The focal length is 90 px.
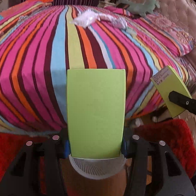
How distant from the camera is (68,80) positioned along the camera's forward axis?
6.8cm

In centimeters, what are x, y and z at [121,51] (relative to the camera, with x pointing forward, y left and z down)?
(22.1, -6.3, -12.3)

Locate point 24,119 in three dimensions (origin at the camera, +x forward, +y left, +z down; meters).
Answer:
(0.229, 0.244, 0.073)

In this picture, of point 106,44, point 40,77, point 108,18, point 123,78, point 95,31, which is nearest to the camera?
point 123,78

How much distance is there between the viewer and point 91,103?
6.8cm

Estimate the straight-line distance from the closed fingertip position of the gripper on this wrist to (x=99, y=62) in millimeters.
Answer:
125

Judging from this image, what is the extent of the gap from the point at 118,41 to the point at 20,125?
465 millimetres

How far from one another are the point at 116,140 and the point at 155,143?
0.120 ft

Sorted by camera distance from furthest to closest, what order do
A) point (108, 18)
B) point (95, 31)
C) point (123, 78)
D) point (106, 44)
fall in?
point (108, 18), point (95, 31), point (106, 44), point (123, 78)

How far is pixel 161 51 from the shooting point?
0.354 meters

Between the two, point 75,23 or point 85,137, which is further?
point 75,23

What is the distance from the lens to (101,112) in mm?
68

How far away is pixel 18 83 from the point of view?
14.1 cm

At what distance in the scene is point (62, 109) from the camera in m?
0.240

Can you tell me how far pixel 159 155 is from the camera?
48mm

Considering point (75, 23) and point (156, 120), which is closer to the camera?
point (75, 23)

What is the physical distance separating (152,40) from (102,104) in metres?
0.589

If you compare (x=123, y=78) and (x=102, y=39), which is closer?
(x=123, y=78)

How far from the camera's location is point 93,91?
0.067 metres

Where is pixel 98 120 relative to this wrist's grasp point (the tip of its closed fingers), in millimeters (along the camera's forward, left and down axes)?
(-61, -4, -18)

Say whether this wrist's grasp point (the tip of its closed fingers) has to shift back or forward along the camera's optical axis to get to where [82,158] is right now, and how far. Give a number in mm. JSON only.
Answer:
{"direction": "back", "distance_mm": 57}

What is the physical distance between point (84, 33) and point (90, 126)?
27.2cm

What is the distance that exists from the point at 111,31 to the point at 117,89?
1.114ft

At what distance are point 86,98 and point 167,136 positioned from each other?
0.326 metres

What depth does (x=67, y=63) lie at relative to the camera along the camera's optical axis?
0.558 feet

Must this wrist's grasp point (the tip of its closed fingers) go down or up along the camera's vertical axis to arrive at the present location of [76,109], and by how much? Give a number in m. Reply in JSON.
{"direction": "up", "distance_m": 0.026}

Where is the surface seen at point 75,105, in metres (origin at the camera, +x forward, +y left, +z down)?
(0.068, 0.017, 0.005)
